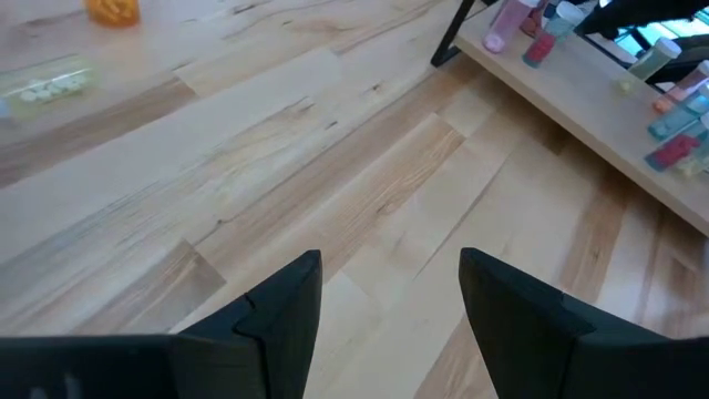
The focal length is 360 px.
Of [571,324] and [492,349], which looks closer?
[571,324]

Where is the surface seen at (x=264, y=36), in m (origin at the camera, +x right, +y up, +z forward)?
(-0.093, 0.165, 0.353)

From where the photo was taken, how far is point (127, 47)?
0.29 metres

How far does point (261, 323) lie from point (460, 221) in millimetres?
263

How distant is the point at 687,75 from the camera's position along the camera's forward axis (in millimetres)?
444

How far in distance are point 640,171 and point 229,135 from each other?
1.262ft

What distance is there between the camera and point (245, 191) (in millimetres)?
258

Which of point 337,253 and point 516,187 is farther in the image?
point 516,187

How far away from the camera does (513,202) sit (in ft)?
1.10

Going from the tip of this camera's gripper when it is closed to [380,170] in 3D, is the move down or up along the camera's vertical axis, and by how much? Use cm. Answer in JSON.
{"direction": "up", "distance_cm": 4.7}

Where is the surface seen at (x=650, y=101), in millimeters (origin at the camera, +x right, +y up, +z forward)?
(360, 125, 437)

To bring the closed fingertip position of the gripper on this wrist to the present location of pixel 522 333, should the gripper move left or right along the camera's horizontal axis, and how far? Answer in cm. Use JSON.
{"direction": "right", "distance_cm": 2.3}

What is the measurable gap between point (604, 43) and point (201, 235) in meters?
0.60

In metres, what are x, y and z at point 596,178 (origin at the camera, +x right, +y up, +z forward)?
(0.266, 0.027, 0.397)

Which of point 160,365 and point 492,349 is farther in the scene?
point 492,349

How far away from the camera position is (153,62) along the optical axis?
0.962ft

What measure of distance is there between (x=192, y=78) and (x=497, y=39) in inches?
11.94

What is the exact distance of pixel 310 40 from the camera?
14.64 inches

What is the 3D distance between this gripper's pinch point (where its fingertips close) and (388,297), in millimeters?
147

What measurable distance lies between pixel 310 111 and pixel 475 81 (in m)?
0.22

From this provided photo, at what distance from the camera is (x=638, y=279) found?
0.33 meters

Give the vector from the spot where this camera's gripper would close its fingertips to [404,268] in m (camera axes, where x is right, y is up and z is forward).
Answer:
(0.024, -0.029, 0.156)

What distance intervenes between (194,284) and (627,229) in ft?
1.33

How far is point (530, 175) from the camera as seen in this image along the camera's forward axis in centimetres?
36.5

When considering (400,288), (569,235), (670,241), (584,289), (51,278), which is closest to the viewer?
(51,278)

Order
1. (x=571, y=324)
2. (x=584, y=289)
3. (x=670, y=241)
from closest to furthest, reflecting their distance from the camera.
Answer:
(x=571, y=324) → (x=584, y=289) → (x=670, y=241)

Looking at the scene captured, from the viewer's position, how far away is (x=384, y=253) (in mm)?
267
